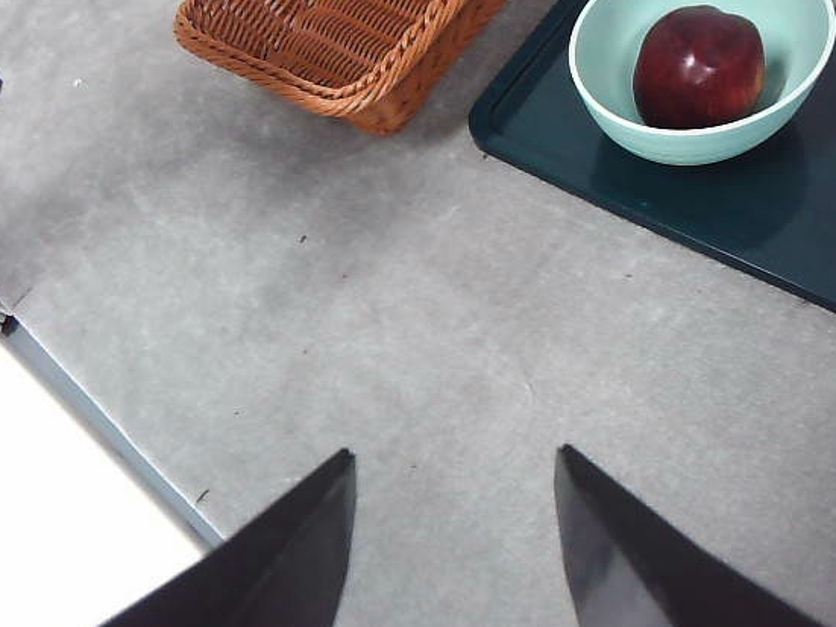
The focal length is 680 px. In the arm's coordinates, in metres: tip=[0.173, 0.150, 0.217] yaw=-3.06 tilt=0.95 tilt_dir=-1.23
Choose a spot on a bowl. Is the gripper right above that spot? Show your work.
Bowl: at (607, 35)
Going straight down, the gripper lands at: (607, 611)
Gap right in the image ≈ 0.037 m
Gap up in the image ≈ 0.275 m
Image right, in the arm's axes = (cos(yaw), sin(yaw)) = (cos(-3.06), sin(-3.06)) = (-0.997, -0.082)
Image up, in the arm's axes = (-sin(yaw), cos(yaw)) = (0.082, -0.997)
Move = gap right · image right + gap up · image up = 0.037 · (-0.997, -0.082) + 0.275 · (0.082, -0.997) = (-0.014, -0.277) m
Goal = tip + move = (0.173, 0.150) + (-0.014, -0.277) = (0.159, -0.127) m
Distance to move = √((-0.014)² + (-0.277)²) = 0.277 m
Lined up (within 0.02 m)? 0.277 ≥ 0.02, so no
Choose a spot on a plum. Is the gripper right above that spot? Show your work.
Plum: at (698, 66)
Going straight down, the gripper lands at: (607, 611)
Gap right in the image ≈ 0.075 m
Gap up in the image ≈ 0.225 m
Image right, in the arm's axes = (cos(yaw), sin(yaw)) = (cos(-3.06), sin(-3.06)) = (-0.997, -0.082)
Image up, in the arm's axes = (-sin(yaw), cos(yaw)) = (0.082, -0.997)
Move = gap right · image right + gap up · image up = 0.075 · (-0.997, -0.082) + 0.225 · (0.082, -0.997) = (-0.056, -0.230) m
Goal = tip + move = (0.173, 0.150) + (-0.056, -0.230) = (0.117, -0.080) m
Distance to move = √((-0.056)² + (-0.230)²) = 0.237 m
Lined up (within 0.02 m)? 0.237 ≥ 0.02, so no
